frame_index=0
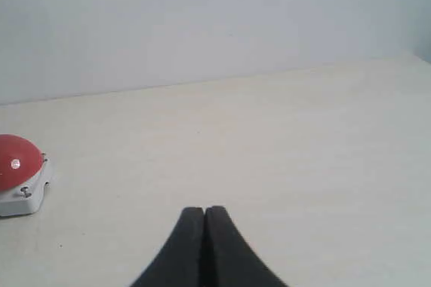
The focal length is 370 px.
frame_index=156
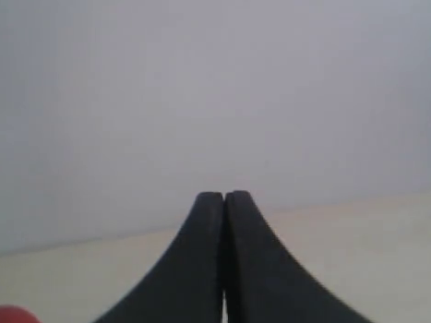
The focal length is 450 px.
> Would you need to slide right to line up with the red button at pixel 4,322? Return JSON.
{"answer": false}
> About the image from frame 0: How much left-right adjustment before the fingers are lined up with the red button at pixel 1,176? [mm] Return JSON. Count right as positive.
{"right_mm": -211}
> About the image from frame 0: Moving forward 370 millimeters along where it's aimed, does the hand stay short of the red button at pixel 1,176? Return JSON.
{"answer": false}
